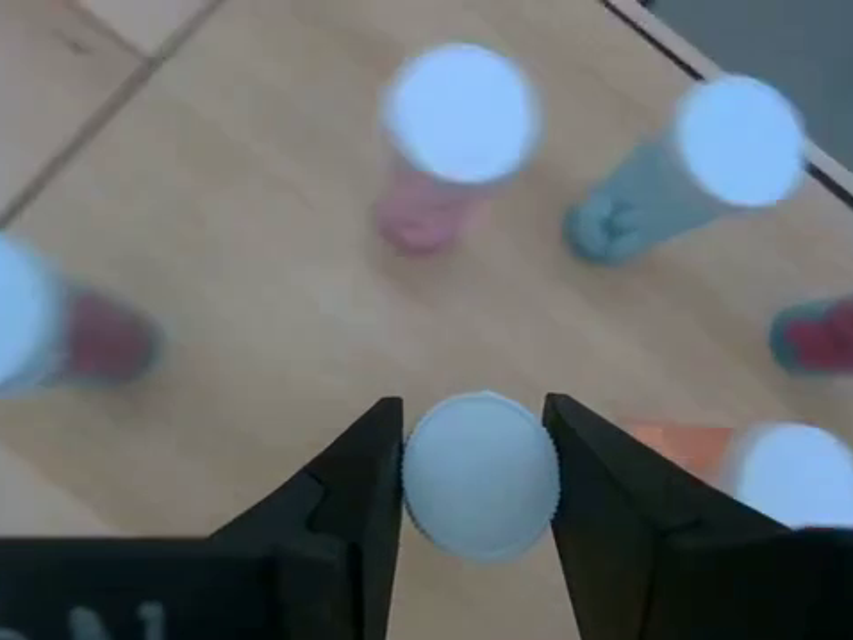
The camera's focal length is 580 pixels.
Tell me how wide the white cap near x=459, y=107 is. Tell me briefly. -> About 0.028 m.
